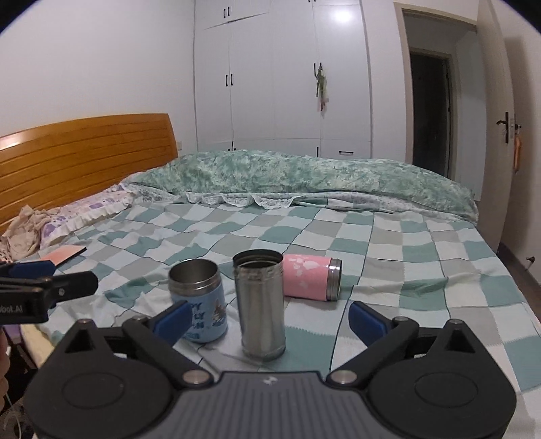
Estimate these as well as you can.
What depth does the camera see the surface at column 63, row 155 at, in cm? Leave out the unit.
103.3
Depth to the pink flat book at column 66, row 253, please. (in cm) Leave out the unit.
65.9
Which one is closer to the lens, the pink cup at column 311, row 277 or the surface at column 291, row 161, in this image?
pink cup at column 311, row 277
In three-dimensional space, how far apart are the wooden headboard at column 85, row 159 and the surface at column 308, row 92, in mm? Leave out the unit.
1753
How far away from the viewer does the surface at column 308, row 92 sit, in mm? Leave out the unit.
1811
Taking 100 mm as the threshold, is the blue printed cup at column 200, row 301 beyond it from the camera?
Yes
